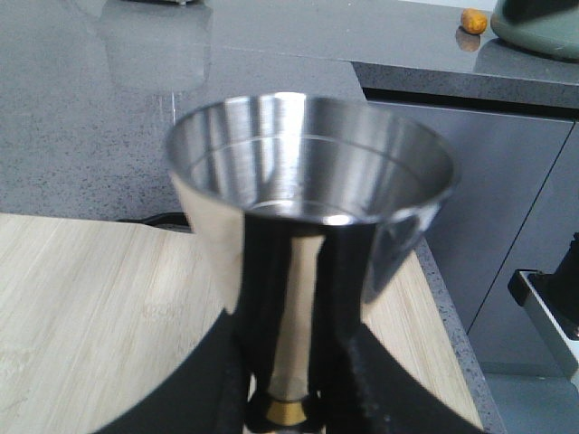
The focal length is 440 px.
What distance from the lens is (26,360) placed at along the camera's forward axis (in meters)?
0.200

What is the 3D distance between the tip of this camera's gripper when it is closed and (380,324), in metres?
0.137

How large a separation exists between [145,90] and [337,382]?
0.491 meters

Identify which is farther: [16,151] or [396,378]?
[16,151]

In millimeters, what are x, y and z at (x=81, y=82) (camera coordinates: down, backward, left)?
(-131, -506, 234)

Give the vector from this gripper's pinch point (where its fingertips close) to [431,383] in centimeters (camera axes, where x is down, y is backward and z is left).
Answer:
(5.4, -9.6, -6.7)

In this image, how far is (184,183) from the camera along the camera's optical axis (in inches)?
2.68

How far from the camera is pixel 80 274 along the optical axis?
0.804 feet

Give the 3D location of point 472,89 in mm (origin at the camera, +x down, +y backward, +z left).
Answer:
(-179, -731, -297)

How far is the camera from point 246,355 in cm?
8.3

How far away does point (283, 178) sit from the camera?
11.4cm

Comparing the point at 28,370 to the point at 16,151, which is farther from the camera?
the point at 16,151

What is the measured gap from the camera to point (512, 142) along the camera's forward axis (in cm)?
79.9

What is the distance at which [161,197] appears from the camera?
345 mm

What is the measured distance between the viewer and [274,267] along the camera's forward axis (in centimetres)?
6.5

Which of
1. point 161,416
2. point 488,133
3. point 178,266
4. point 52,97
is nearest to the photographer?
point 161,416

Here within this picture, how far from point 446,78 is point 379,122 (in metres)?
0.676

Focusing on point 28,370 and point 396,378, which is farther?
point 28,370

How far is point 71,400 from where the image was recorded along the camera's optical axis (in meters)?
0.188

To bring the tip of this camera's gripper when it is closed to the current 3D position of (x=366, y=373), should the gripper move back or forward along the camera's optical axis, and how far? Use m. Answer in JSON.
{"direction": "back", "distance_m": 0.043}

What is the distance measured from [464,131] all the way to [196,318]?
2.239 ft

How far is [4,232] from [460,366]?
0.886ft

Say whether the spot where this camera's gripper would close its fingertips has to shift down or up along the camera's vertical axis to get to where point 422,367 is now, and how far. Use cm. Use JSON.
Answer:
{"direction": "down", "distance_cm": 4.9}

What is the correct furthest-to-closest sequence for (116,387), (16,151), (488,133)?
(488,133) → (16,151) → (116,387)

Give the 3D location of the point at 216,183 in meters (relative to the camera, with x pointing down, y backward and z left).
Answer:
(-0.003, -0.102, 0.017)

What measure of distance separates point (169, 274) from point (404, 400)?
203 millimetres

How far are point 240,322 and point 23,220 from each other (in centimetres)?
25.0
